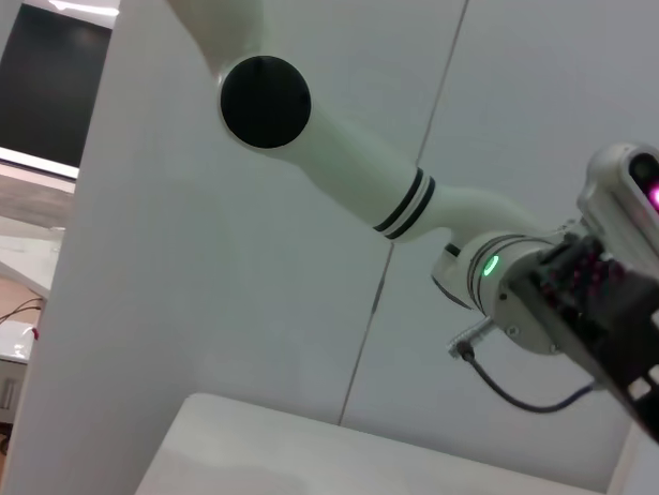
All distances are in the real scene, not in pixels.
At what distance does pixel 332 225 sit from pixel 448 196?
1.029 ft

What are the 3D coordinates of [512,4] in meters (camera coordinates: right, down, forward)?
(0.212, -0.281, 0.754)

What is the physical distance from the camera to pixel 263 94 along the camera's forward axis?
41.7 centimetres

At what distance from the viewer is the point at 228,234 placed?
76.8 cm

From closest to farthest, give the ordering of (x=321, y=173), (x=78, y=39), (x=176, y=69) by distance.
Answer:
(x=321, y=173)
(x=176, y=69)
(x=78, y=39)

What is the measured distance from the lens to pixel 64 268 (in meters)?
0.762

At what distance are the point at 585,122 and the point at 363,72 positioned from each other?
0.275 m

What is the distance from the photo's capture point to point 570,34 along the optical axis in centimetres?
76.4

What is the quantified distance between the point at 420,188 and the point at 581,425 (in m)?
0.536

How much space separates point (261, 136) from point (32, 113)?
2995 millimetres

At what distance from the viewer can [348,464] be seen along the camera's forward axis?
67.4cm

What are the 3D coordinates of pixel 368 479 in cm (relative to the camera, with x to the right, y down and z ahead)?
(3.9, 23.3, 65.4)

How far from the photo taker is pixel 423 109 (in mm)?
766

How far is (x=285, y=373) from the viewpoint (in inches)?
31.48

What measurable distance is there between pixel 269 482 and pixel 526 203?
0.447 meters

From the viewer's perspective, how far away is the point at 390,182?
0.458 metres

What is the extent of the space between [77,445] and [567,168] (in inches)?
26.76

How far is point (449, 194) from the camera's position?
0.474 m

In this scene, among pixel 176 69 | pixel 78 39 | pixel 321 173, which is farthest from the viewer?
pixel 78 39

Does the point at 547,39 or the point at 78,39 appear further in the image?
the point at 78,39

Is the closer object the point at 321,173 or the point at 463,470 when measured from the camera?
the point at 321,173

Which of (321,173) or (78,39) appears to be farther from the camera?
(78,39)

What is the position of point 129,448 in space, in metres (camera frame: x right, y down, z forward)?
(-0.243, 0.244, 0.799)
